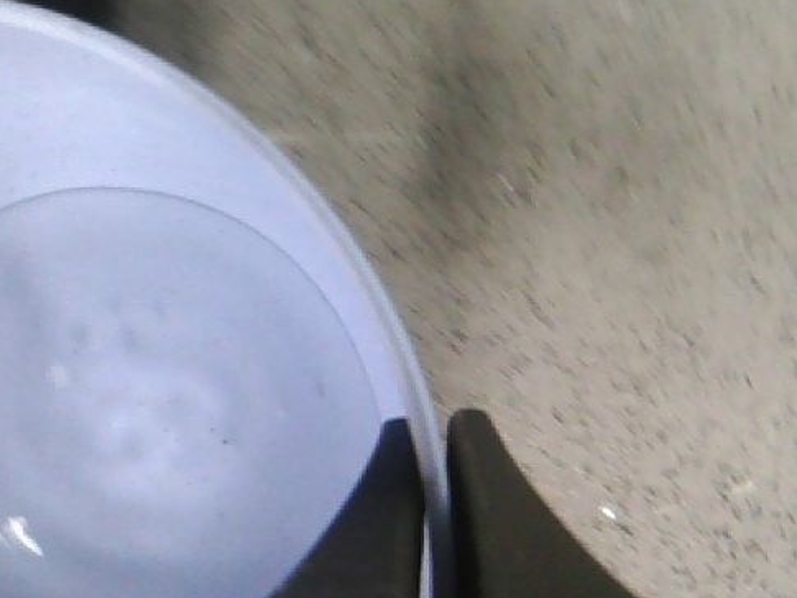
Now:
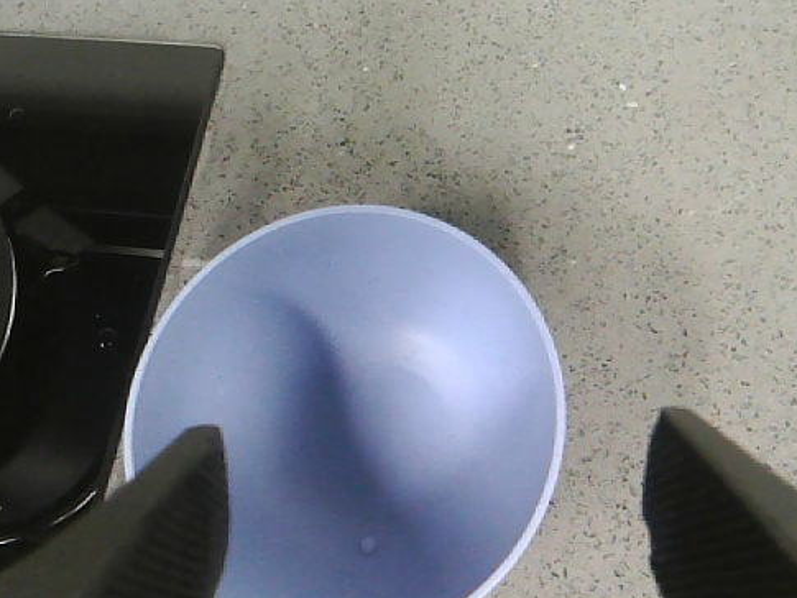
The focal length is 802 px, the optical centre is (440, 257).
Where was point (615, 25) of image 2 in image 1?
out of view
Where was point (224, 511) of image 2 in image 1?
on the gripper
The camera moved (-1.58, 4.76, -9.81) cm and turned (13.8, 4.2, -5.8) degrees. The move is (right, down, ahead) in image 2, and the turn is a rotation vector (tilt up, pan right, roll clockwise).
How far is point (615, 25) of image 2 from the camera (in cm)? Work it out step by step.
In image 1: out of view, so can't triangulate
Depth by eye ≈ 40.6 cm
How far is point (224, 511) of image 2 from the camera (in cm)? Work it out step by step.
In image 1: it moves with the camera, so can't triangulate
Depth by eye ≈ 10.9 cm
